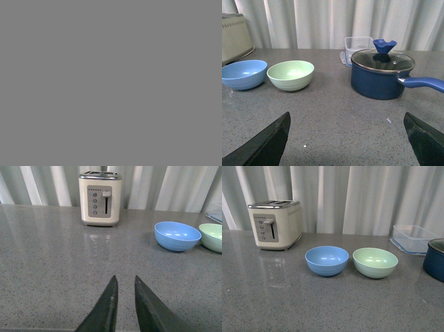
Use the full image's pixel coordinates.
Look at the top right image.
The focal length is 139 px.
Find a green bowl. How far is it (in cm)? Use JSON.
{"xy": [291, 74], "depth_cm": 46.1}
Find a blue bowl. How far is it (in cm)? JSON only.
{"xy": [243, 74], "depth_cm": 45.4}
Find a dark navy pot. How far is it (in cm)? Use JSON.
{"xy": [381, 74], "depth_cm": 32.1}
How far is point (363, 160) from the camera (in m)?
0.23
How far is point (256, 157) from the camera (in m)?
0.06
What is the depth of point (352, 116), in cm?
31.6
